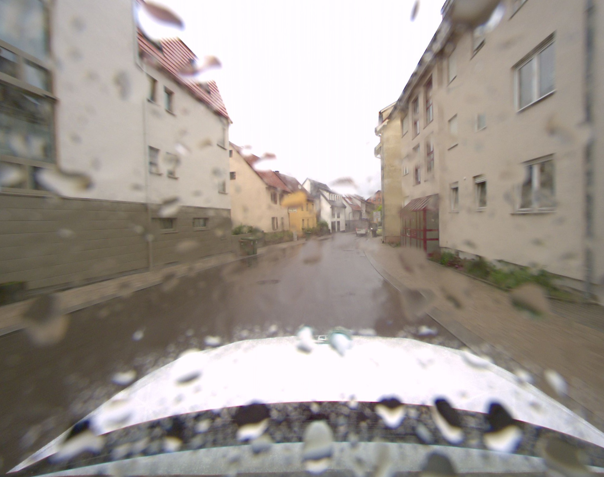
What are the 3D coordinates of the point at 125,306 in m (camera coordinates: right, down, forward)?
(-6.17, 2.33, 10.69)

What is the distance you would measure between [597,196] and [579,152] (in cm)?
99

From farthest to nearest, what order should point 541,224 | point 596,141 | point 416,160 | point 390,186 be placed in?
point 390,186
point 416,160
point 541,224
point 596,141

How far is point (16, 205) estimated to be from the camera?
7.35m

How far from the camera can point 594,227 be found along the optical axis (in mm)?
5272

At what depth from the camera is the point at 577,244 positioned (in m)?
5.71

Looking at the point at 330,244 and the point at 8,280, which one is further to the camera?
the point at 330,244

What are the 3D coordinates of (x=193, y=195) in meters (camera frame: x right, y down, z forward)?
(-5.48, -2.19, 15.04)

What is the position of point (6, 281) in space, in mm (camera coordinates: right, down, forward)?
(-6783, 955, 7190)

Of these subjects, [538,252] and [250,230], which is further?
[250,230]

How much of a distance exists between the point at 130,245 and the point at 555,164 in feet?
42.8

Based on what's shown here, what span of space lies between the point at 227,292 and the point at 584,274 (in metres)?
7.67

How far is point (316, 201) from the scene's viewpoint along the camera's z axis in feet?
156

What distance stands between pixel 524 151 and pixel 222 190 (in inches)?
638

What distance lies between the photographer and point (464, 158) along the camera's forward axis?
34.6ft

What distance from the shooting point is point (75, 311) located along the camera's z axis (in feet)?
20.3

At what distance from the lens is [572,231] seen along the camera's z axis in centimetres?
579

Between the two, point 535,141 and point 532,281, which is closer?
point 532,281

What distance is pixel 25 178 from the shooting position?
9.47m

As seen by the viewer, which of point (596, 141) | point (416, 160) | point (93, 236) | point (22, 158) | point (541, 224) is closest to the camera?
point (596, 141)

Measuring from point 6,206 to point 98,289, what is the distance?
8.88 feet

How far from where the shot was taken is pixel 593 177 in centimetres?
521

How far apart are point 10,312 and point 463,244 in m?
13.0
